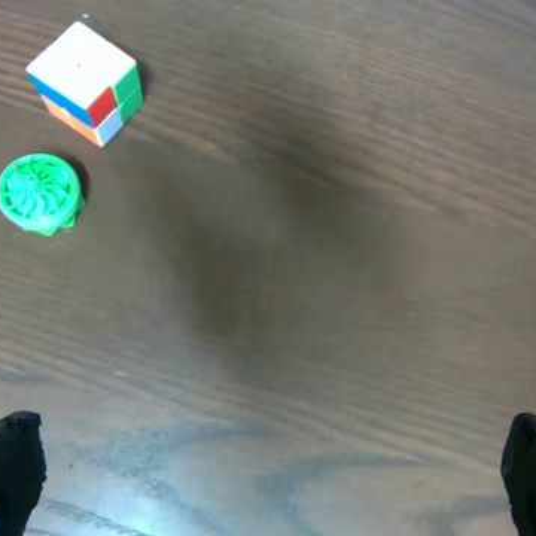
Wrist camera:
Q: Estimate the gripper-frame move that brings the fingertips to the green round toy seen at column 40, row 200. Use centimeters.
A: 14.7 to the left, 2.6 down, 23.1 forward
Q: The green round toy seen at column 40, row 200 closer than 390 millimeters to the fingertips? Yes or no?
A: Yes.
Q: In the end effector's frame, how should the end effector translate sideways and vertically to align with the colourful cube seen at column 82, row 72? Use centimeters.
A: 11.9 to the left, 5.0 up
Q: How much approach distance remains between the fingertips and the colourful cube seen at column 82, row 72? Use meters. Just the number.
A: 0.264
